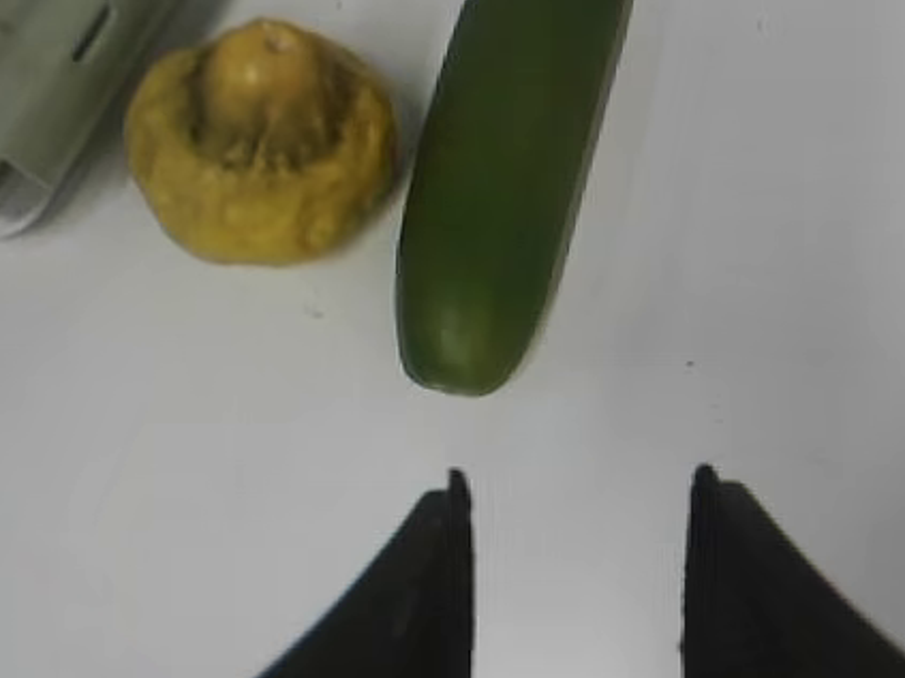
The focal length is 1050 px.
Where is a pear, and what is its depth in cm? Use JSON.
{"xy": [264, 144], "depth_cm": 27.4}
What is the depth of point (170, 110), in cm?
28.0
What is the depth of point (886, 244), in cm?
32.9
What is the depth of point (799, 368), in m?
0.320
